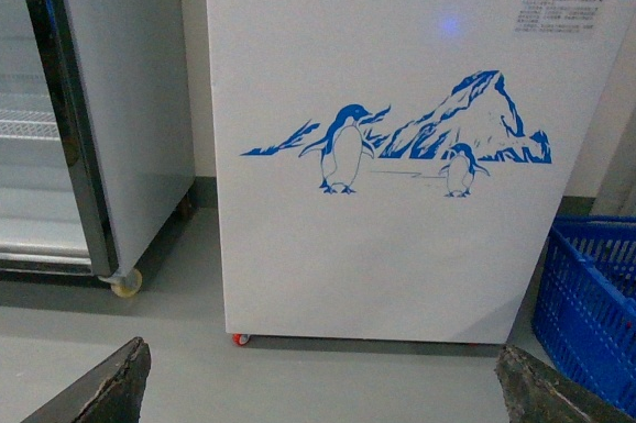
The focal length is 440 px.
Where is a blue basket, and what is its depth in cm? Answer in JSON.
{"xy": [585, 308], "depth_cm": 70.1}
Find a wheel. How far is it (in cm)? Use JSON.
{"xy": [128, 286], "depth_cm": 91.6}
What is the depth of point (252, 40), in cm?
53.8
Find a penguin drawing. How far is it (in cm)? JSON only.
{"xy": [343, 144], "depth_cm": 59.5}
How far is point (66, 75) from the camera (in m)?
0.614
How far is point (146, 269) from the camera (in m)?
1.014
